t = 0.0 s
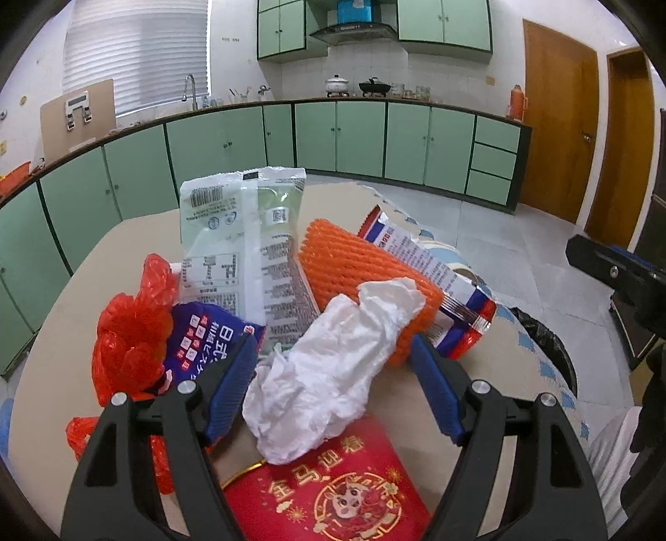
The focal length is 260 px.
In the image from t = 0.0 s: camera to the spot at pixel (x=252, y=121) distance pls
~1.76 m
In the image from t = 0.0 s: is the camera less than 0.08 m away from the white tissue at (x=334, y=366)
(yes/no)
no
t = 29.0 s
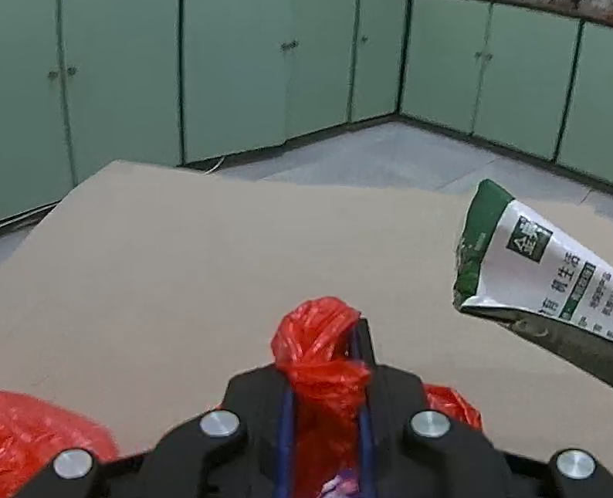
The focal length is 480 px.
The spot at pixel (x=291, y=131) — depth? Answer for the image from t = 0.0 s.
~2.24 m
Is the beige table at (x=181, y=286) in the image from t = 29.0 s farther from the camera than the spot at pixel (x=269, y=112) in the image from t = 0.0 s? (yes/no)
no
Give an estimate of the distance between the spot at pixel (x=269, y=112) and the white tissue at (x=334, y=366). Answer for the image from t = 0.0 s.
~2.39 m
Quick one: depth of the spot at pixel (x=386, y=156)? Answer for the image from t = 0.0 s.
~2.02 m
